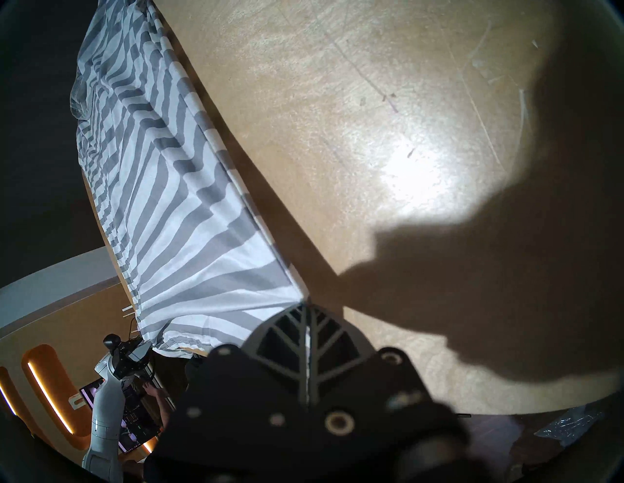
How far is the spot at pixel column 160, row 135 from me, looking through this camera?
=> 161 mm.
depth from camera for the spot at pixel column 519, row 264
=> 70 mm.
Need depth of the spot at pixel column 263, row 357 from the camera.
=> 74 mm.
